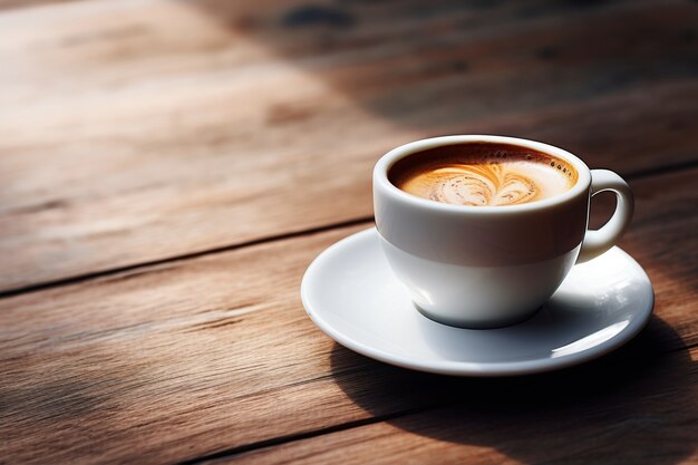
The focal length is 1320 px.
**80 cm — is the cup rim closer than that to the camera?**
Yes.

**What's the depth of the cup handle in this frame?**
~57.8 cm.

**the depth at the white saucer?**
~54.1 cm.

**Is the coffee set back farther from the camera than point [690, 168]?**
No.

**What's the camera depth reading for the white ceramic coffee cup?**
~53.0 cm.

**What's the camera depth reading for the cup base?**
~55.7 cm.

